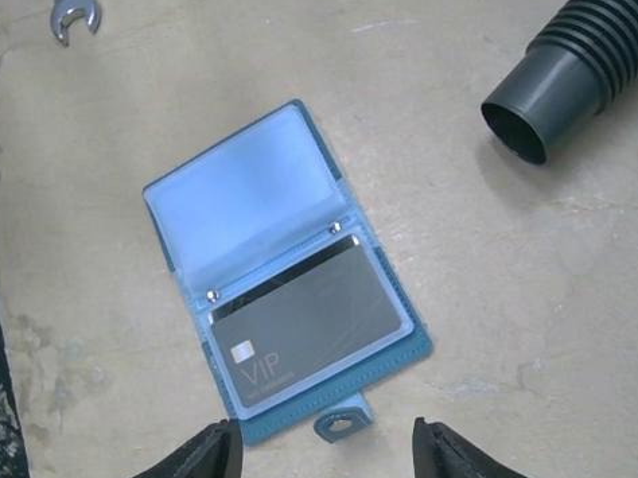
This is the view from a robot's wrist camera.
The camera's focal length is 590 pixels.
The grey credit card @ (318, 315) sideways from the fingers: how far?
Left by 4 millimetres.

depth of the grey credit card @ (318, 315)
282 millimetres.

